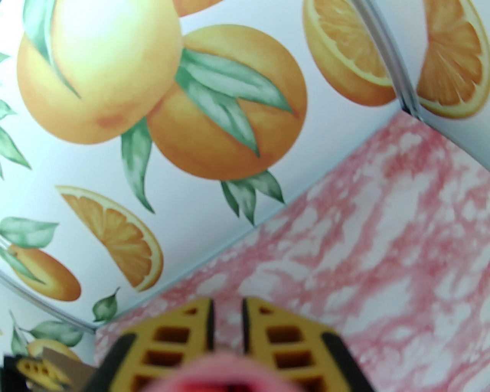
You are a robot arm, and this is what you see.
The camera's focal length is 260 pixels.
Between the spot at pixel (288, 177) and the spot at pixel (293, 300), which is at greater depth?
spot at pixel (288, 177)
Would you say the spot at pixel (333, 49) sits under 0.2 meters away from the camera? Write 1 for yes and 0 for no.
0
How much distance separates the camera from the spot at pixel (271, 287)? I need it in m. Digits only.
0.398
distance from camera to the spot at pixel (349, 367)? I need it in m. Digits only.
0.042
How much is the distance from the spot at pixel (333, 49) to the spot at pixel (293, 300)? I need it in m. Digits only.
0.413
